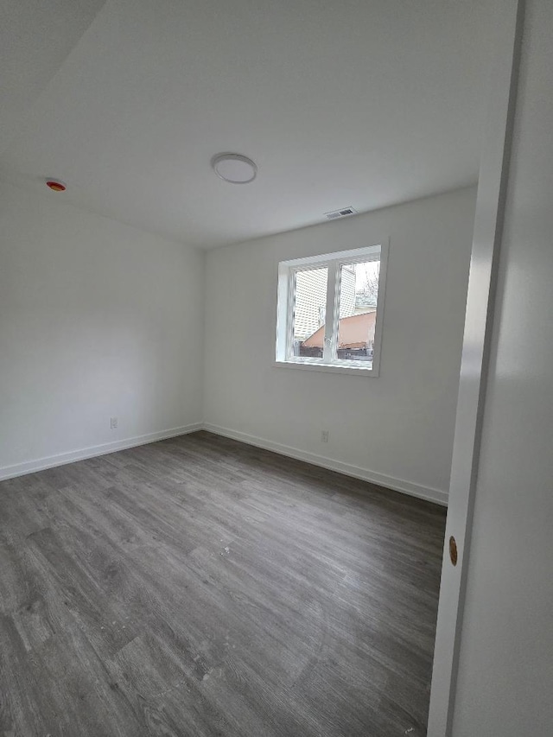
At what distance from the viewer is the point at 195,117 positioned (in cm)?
155

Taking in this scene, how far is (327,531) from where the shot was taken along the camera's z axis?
198 centimetres

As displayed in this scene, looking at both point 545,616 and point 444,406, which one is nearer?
point 545,616

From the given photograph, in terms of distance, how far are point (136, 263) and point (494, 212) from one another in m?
3.52

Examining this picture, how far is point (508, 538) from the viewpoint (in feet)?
1.34

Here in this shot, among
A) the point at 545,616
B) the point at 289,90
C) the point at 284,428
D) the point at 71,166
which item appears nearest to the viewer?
the point at 545,616

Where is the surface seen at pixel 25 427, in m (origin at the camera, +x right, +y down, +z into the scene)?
(-2.31, 0.54, 2.62)

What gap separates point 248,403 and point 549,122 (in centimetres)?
341

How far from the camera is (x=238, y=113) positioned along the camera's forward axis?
1515 mm

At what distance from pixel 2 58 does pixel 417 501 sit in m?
3.63

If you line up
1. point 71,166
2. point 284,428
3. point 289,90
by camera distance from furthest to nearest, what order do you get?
point 284,428 > point 71,166 > point 289,90

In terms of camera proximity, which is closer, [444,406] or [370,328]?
[444,406]

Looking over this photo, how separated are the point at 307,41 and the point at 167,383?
334 cm

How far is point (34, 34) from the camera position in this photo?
115 centimetres

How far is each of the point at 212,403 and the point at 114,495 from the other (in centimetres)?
185

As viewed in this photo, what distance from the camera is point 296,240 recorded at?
3057mm

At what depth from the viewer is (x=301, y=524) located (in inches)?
80.7

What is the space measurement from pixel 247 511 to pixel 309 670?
111 cm

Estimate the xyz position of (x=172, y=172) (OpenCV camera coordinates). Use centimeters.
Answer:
(-76, -143, 207)

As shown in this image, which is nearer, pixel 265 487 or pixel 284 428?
pixel 265 487

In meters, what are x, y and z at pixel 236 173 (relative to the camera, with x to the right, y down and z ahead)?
(-0.29, -1.39, 2.03)

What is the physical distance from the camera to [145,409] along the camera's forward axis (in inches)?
138

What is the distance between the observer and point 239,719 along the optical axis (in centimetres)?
97
